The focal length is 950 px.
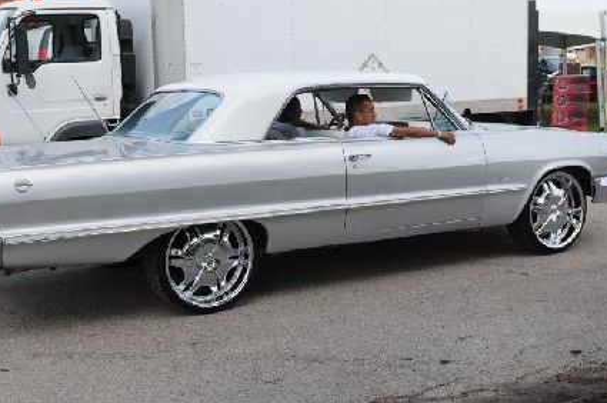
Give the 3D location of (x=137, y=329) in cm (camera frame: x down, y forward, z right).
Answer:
(74, 550, -96)

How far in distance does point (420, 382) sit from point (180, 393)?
1.13 m

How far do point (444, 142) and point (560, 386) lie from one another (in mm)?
2593

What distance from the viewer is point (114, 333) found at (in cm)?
542

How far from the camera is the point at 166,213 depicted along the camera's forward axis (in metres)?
5.52

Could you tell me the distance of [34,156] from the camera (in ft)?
18.4

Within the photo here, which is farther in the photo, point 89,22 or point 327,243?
point 89,22

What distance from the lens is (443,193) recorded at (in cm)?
655

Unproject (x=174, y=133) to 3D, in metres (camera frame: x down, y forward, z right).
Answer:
(-0.44, 6.17, -0.84)

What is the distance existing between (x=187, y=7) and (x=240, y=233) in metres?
4.89

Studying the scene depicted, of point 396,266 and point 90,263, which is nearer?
point 90,263

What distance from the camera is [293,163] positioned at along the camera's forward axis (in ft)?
19.6

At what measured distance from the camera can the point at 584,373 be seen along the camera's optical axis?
456 centimetres

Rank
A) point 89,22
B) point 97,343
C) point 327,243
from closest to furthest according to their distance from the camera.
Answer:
point 97,343, point 327,243, point 89,22

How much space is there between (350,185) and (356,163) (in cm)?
15

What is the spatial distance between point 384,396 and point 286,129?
240 centimetres

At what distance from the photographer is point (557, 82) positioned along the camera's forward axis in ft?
58.0

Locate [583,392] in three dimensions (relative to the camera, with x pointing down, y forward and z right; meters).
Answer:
(0.86, 4.29, 1.26)

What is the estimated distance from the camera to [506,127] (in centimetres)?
743

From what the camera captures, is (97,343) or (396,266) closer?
(97,343)

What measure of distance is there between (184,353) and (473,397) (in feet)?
5.16

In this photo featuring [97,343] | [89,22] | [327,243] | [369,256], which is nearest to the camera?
[97,343]

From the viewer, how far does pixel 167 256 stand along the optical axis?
18.5 ft
